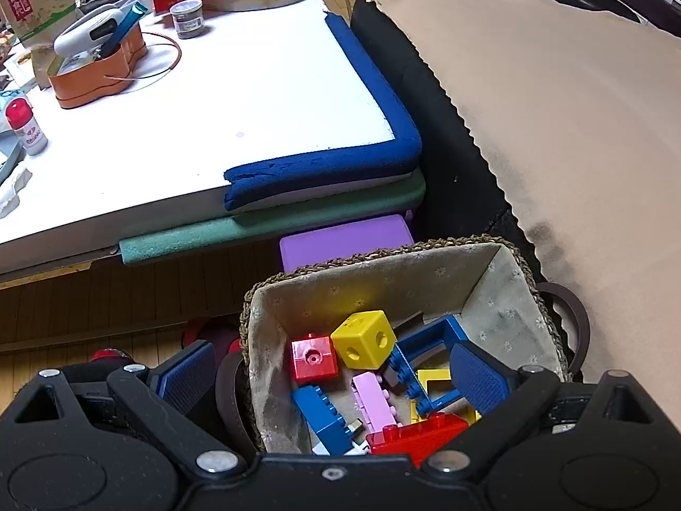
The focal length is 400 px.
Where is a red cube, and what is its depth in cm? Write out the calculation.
Position in the image: (312, 356)
Endpoints: (306, 337), (317, 380)
Size in pixels = √((317 − 306)² + (380 − 337)²) = 44 px
Physical size ≈ 3.7 cm
Distance from the camera = focal length × physical size / size in pixels = 400 × 3.7 / 44 = 33.6 cm
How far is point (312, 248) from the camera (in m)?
0.423
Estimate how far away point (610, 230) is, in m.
0.262
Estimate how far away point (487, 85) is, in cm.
36.9
